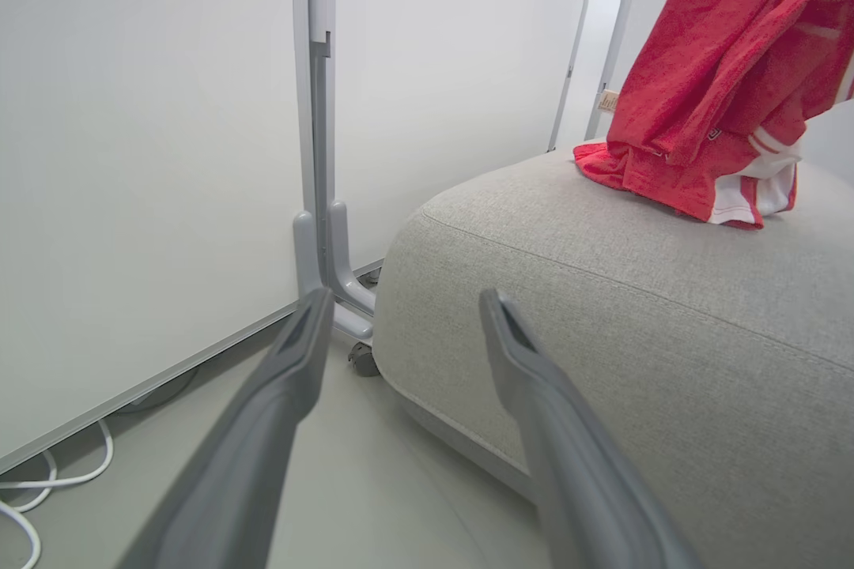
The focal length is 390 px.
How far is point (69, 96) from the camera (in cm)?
34.7
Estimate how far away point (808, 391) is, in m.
0.238
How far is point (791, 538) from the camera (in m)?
0.252
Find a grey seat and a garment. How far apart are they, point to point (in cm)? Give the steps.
Grey seat: at (733, 337), depth ≈ 26.3 cm
Garment: at (747, 64), depth ≈ 28.5 cm
Difference in the image plane ≈ 20.8 cm
Depth difference = 28.5 - 26.3 = 2.2 cm
Straight-line distance = √(difference in the image plane² + depth difference²) = √(20.8² + 2.2²) = 20.9 cm
